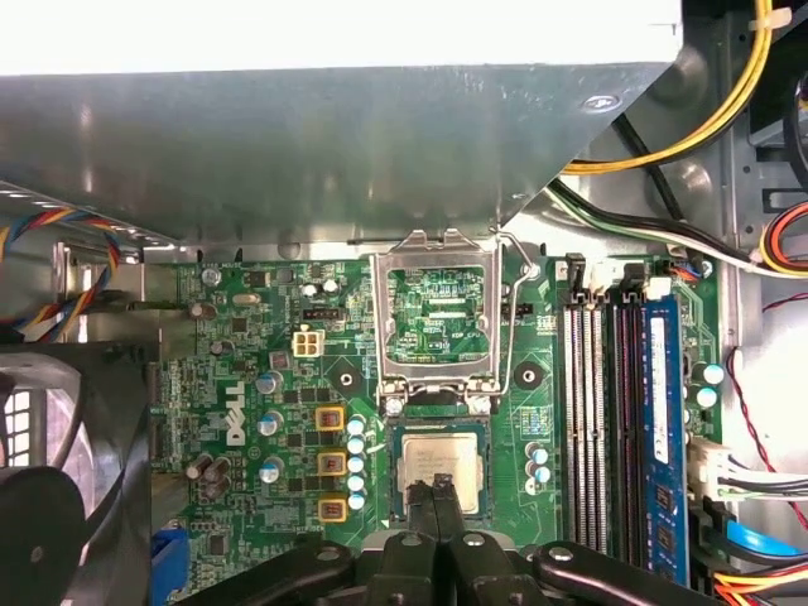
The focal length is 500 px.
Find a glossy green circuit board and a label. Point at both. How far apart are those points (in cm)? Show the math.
Glossy green circuit board: pixel (245, 527), depth ≈ 20.6 cm
Label: pixel (658, 322), depth ≈ 18.7 cm
Offset in the image plane ≈ 18.3 cm
Depth offset = 20.6 - 18.7 = 1.9 cm
Total distance = √(offset in the image plane² + depth offset²) = √(18.3² + 1.9²) = 18.4 cm
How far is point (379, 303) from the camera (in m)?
0.192
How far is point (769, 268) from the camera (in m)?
0.194
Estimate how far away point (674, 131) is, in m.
0.221
